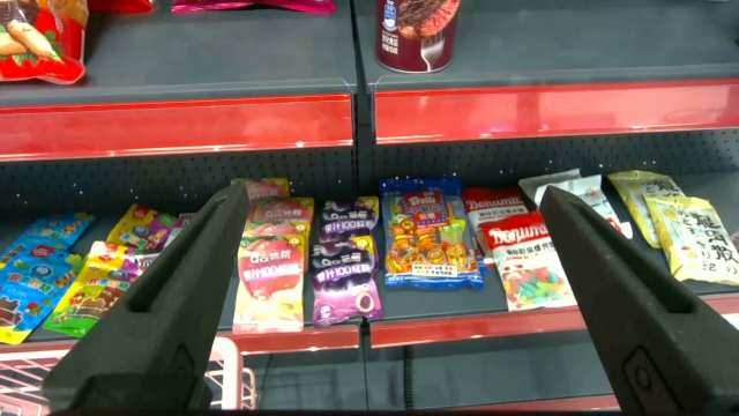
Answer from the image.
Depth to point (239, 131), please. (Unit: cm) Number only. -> 33.3
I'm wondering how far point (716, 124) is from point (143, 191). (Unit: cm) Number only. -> 92.9
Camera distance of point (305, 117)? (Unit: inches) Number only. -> 12.8
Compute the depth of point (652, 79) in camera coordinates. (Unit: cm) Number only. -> 32.1
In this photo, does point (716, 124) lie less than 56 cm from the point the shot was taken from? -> yes
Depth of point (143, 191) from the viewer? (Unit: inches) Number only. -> 32.0
